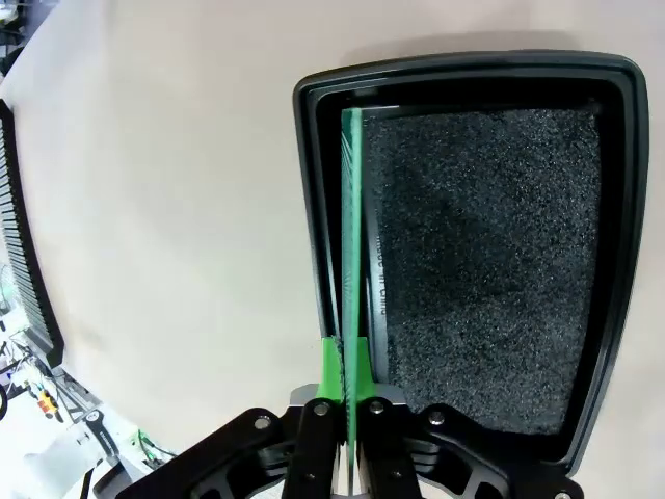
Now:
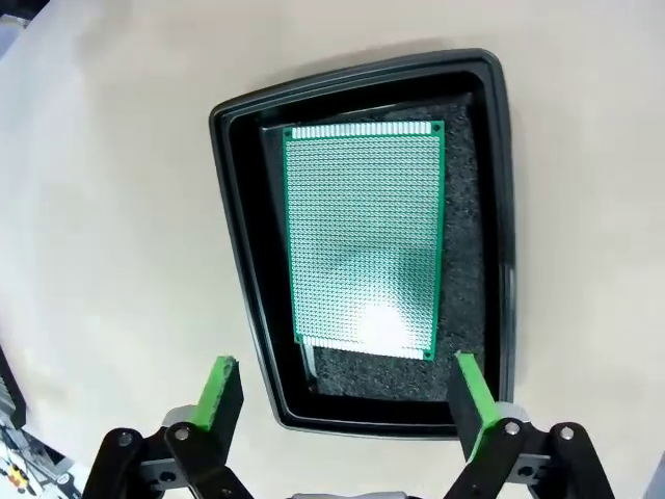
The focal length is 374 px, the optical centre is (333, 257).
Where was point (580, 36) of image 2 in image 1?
out of view
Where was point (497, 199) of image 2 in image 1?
[622, 235]
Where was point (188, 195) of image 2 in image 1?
[261, 174]
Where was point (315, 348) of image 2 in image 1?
[388, 358]
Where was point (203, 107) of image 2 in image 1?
[283, 76]
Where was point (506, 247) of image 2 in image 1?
[621, 291]
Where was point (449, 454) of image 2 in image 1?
hidden
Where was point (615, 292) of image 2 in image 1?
out of view
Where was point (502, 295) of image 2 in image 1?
[605, 341]
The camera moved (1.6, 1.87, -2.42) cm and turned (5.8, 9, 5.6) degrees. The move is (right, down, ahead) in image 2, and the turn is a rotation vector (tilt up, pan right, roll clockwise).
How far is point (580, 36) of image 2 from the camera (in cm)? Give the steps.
In image 1: out of view, so can't triangulate
Estimated depth ~ 13.4 cm
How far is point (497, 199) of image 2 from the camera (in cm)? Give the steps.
In image 1: (622, 235)
Lens distortion: too large to triangulate
Estimated depth ~ 14.5 cm
